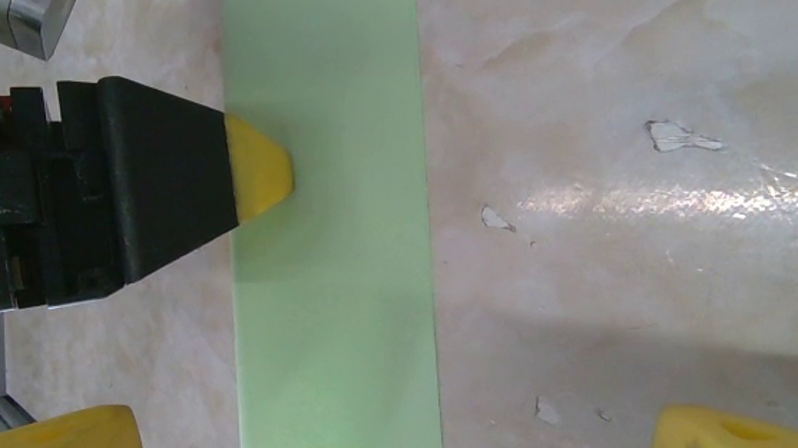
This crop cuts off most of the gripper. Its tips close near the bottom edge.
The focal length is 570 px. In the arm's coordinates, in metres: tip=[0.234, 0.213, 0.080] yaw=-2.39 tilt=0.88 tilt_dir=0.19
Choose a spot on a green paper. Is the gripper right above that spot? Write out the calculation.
Green paper: at (333, 294)
Where the gripper would land: (592, 353)
Offset right in the image ≈ -0.101 m
Offset up in the image ≈ 0.004 m
Image right, in the arm's axes = (cos(yaw), sin(yaw)) = (cos(-2.39), sin(-2.39)) = (-0.731, -0.683)
Image up, in the arm's axes = (-sin(yaw), cos(yaw)) = (0.683, -0.731)
Move = offset right * image right + offset up * image up = -0.101 * (-0.731, -0.683) + 0.004 * (0.683, -0.731) = (0.077, 0.066) m
Goal = tip + move = (0.234, 0.213) + (0.077, 0.066) = (0.311, 0.279) m
Length of the move = sqrt(0.077^2 + 0.066^2) = 0.101 m
Lined up (within 0.02 m)? 0.101 >= 0.02, so no
